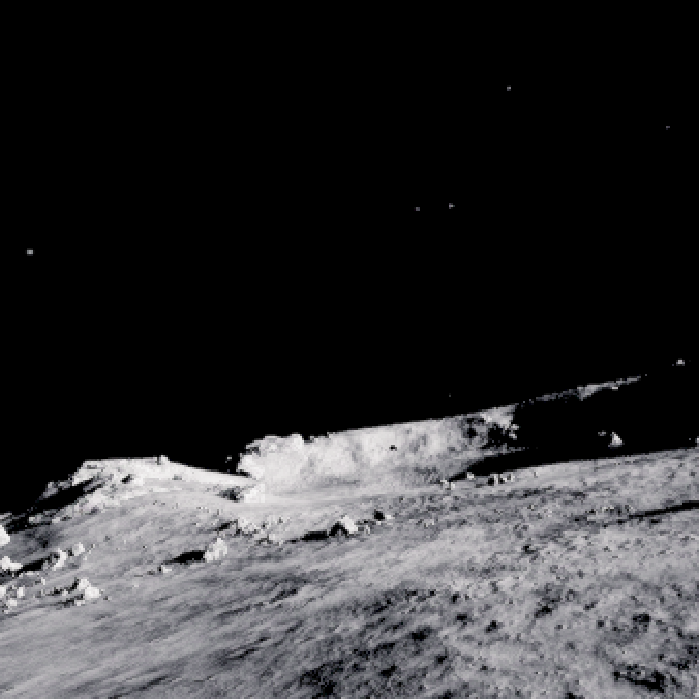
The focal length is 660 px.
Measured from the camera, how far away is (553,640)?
37.4ft

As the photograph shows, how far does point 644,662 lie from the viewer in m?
9.20

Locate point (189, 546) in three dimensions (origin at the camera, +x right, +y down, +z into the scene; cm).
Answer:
(-1432, 1829, 6190)

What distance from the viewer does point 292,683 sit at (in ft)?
40.0

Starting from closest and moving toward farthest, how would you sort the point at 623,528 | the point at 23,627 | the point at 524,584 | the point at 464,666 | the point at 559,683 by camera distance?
the point at 559,683 → the point at 464,666 → the point at 524,584 → the point at 623,528 → the point at 23,627

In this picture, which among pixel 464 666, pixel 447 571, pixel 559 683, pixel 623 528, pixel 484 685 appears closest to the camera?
pixel 559 683

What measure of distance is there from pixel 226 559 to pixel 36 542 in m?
42.5

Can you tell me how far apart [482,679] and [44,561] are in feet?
230

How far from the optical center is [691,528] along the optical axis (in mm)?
21572

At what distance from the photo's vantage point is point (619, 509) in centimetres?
3462

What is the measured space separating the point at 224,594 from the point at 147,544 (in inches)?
1617

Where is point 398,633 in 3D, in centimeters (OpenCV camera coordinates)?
(114, 631, 1456)

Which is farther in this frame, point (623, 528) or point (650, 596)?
point (623, 528)

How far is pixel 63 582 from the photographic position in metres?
54.8

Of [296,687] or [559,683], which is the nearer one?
[559,683]

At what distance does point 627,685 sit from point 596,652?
1771 millimetres

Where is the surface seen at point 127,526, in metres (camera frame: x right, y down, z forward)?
(-25.68, 21.08, 80.12)

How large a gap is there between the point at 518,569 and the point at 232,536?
47963 mm

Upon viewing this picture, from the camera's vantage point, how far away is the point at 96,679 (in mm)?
16366

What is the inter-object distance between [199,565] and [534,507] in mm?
24671

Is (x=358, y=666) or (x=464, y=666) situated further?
(x=358, y=666)

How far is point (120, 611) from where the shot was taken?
102 ft

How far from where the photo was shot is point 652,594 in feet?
43.5
